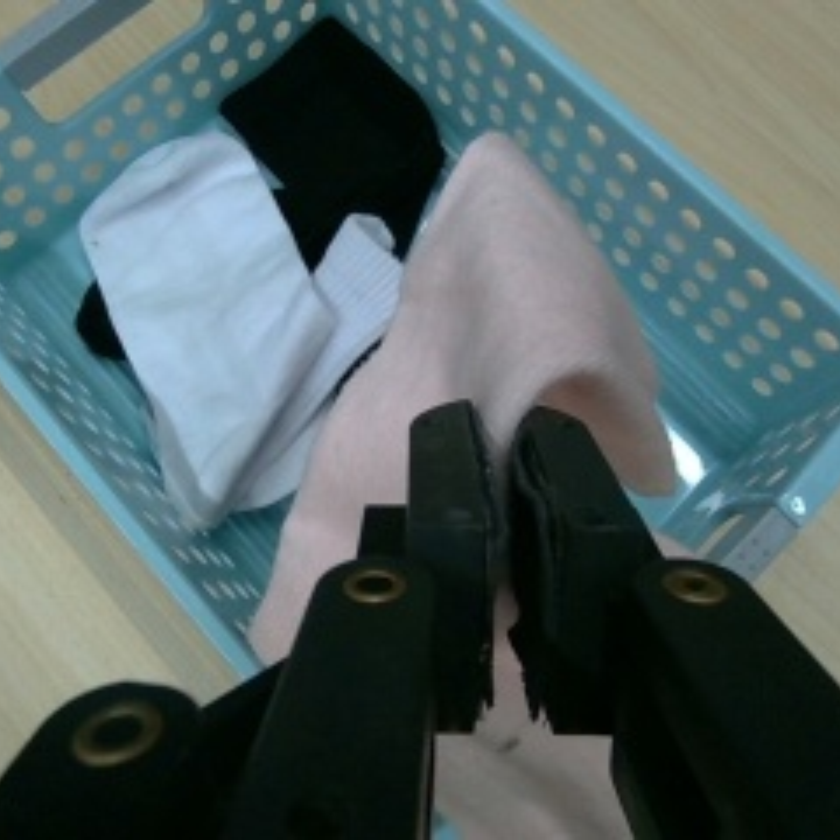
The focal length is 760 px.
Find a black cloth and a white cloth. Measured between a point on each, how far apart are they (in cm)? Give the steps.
Black cloth: at (344, 120), depth ≈ 34.0 cm
White cloth: at (211, 299), depth ≈ 30.2 cm
Offset in the image plane ≈ 9.9 cm
Depth offset = 34.0 - 30.2 = 3.8 cm
Distance = √(offset in the image plane² + depth offset²) = √(9.9² + 3.8²) = 10.6 cm
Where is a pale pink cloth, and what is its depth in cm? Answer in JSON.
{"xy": [505, 334], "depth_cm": 11.2}
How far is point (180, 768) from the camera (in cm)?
5.3
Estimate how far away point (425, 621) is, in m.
0.07
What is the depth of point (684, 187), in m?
0.25
